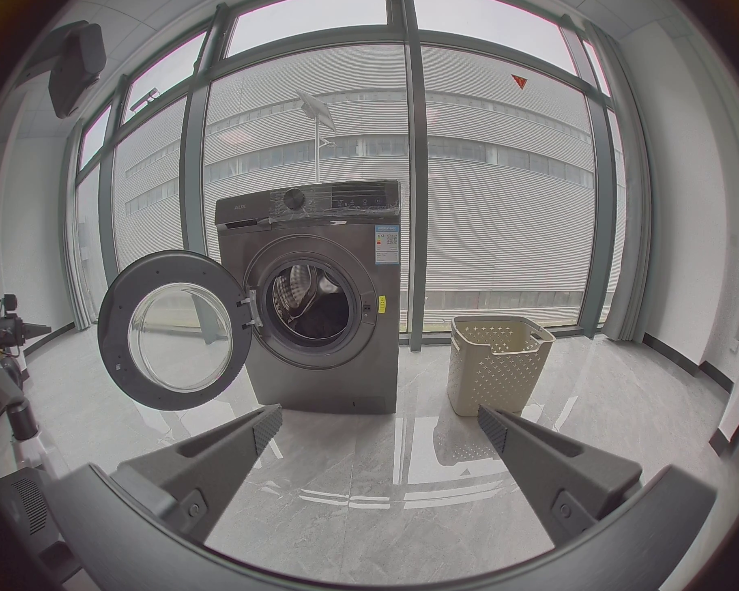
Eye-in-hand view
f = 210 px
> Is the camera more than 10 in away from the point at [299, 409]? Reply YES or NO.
YES.
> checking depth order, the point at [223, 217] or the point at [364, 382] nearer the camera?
Of the point at [364, 382] and the point at [223, 217], the one nearer the lens is the point at [223, 217].
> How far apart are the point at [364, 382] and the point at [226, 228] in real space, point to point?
The distance from the point at [364, 382] to the point at [226, 228] is 27.3 in.
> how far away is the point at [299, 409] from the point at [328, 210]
The straight-line distance between the point at [328, 210] and the point at [299, 409] is 29.6 in.
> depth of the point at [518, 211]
The camera is separated from the point at [518, 211] by 41.9 in.
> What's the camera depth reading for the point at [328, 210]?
The z-distance from the camera to the point at [328, 210] is 21.5 in.
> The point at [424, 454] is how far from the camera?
The picture puts the point at [424, 454] at a depth of 23.0 in.
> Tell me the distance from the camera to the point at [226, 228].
From the lens, the point at [226, 228] is about 22.7 in away.
